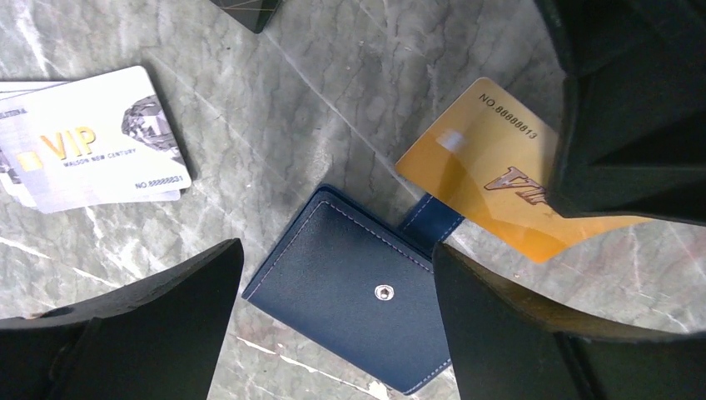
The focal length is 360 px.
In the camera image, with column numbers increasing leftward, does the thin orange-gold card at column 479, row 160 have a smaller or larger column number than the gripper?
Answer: Smaller.
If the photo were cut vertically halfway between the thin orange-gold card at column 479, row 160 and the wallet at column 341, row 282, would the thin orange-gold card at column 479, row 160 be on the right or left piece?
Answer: Right.
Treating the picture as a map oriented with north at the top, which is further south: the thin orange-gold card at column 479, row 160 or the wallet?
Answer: The wallet.
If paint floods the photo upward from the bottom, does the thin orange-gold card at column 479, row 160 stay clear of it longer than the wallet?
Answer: Yes.
